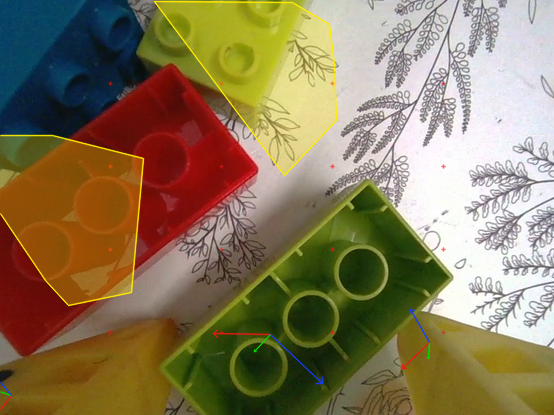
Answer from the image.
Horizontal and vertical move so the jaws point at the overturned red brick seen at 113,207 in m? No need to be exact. 0.04 m to the left and 0.04 m up
